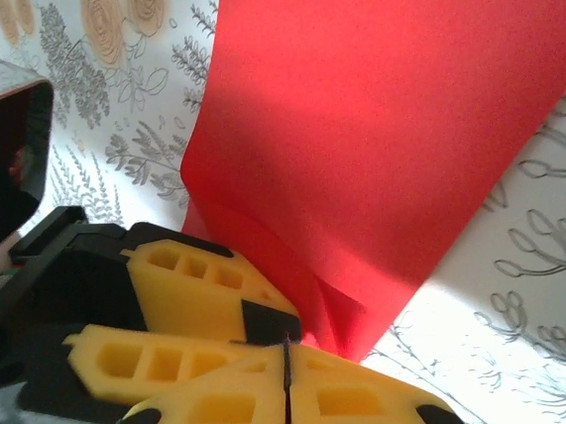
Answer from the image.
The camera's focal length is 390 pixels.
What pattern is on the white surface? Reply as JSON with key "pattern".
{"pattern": "botanical line drawings"}
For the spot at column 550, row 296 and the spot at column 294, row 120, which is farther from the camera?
The spot at column 294, row 120 is the farther one.
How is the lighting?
Uneven, with bright patches and shadows
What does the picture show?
A yellow and black gripper is at a bent red sheet lying on a white surface printed with plant drawings.
